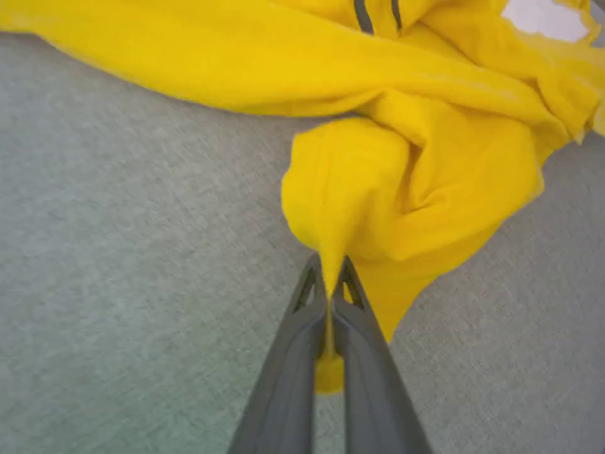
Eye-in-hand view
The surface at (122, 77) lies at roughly 6in from the camera.
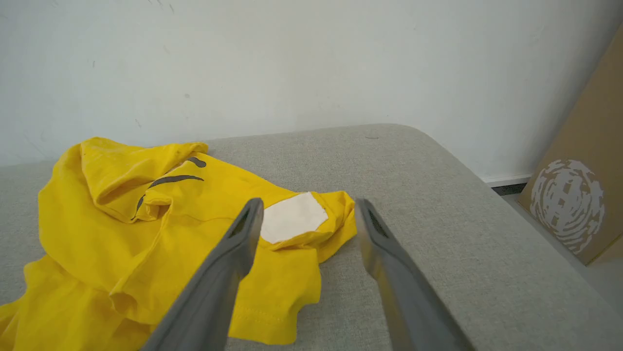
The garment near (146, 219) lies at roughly 9in from the camera.
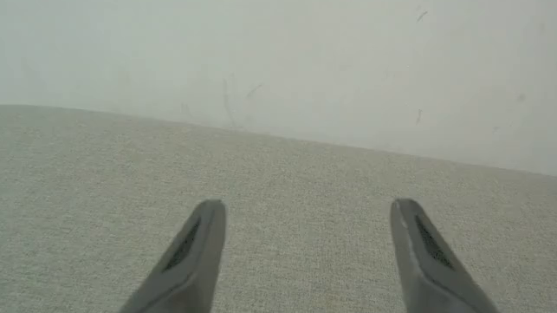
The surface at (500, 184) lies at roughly 15in from the camera.
